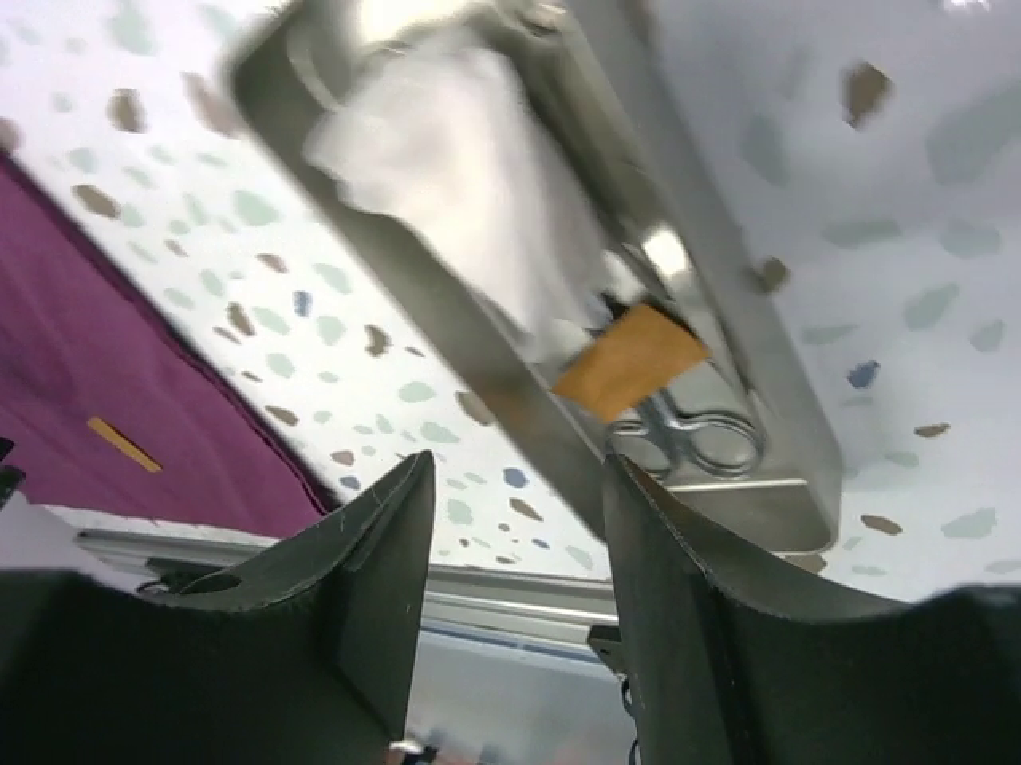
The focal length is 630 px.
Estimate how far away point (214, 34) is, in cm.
17.2
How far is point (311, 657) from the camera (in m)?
0.065
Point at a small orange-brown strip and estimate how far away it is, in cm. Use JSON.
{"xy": [98, 423], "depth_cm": 44.4}
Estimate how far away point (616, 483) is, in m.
0.128
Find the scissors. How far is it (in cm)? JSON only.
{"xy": [664, 426], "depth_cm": 21.6}
